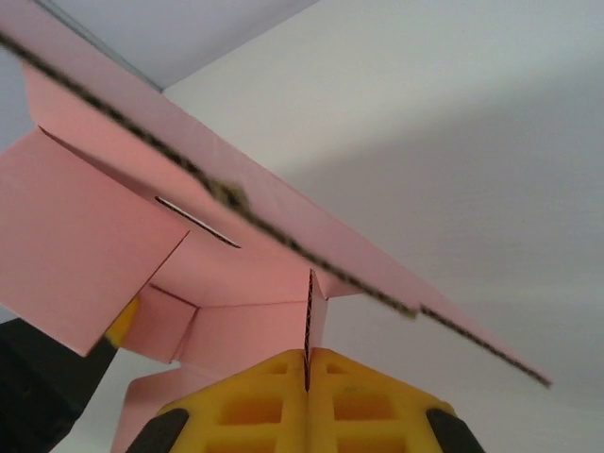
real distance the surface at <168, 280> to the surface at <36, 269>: 120 millimeters.
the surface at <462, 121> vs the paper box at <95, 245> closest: The paper box at <95, 245>.
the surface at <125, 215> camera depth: 97 millimeters.
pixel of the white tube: Not in view.
